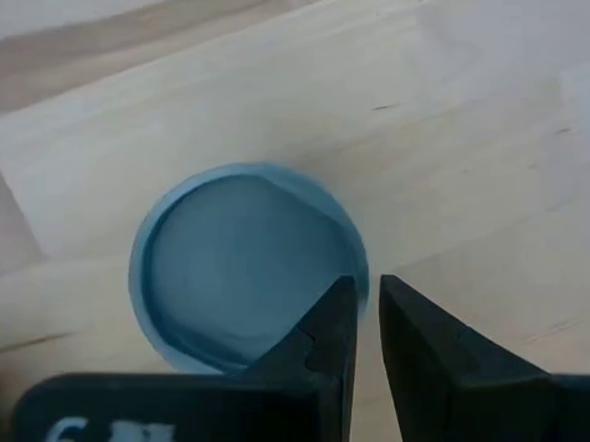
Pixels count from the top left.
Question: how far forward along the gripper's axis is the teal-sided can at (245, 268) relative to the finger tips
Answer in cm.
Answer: 1.9 cm

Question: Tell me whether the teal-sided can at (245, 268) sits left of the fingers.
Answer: Yes

